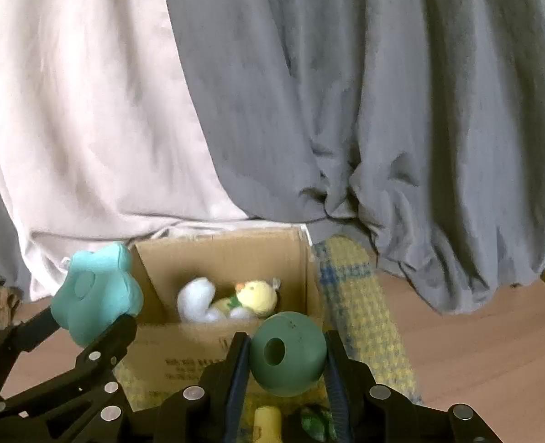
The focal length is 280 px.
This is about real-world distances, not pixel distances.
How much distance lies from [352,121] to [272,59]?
0.192 metres

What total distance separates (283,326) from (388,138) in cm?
34.6

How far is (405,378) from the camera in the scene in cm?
29.5

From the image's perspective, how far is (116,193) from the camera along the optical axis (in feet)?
1.475

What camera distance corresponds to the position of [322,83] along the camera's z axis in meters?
0.417

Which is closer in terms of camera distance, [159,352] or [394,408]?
[394,408]

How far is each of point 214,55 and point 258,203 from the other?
0.919ft

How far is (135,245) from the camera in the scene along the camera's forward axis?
0.357 m

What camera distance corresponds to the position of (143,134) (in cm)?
40.1

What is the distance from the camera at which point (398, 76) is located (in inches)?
12.74

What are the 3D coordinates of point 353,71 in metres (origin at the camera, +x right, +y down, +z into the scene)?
(0.137, -0.272, 0.434)

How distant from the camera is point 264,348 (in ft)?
0.337

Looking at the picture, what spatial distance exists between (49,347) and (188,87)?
547 mm

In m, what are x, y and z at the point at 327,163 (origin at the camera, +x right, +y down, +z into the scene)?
(0.092, -0.099, 0.464)

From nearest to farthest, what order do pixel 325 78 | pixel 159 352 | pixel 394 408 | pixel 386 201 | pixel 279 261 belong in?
pixel 394 408 → pixel 159 352 → pixel 279 261 → pixel 325 78 → pixel 386 201

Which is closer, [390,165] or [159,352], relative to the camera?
[159,352]

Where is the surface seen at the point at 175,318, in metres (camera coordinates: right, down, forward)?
(-0.161, 0.154, 0.422)

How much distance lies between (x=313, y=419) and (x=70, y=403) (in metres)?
0.227

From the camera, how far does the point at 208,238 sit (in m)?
0.356

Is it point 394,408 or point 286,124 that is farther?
point 286,124

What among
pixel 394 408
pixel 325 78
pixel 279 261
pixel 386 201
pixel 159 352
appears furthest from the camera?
pixel 386 201

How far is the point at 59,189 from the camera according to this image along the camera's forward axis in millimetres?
362

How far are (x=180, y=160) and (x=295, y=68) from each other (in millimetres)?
251
